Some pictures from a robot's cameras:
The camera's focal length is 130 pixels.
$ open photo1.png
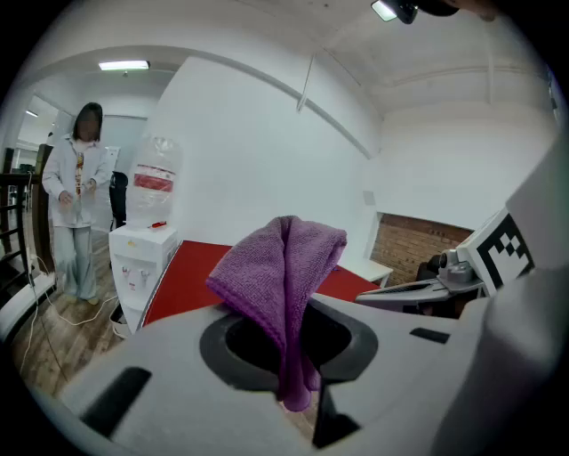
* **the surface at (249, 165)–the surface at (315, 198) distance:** 0.68 m
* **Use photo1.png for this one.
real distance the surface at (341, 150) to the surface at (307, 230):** 1.62 m
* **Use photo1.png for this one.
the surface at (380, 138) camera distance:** 1.64 m
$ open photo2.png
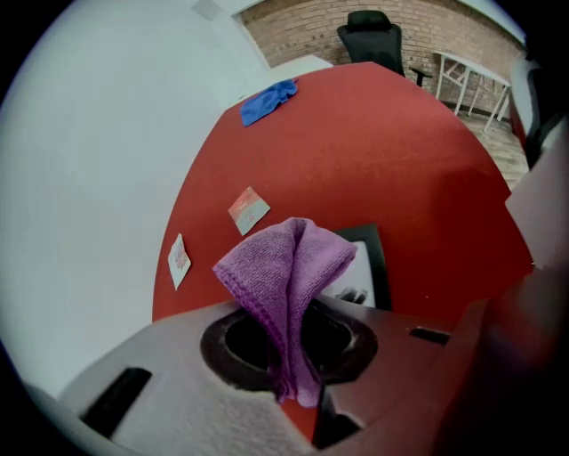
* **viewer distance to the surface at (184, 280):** 0.23 m
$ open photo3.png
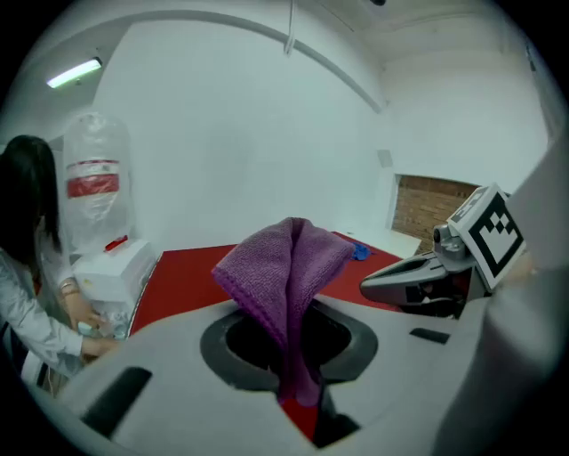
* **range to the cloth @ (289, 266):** 0.09 m
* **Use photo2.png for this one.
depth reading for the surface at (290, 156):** 0.23 m
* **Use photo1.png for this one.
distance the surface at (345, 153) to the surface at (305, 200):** 0.81 m
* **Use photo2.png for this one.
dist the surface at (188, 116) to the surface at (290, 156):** 0.57 m
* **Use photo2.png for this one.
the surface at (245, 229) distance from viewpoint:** 0.21 m
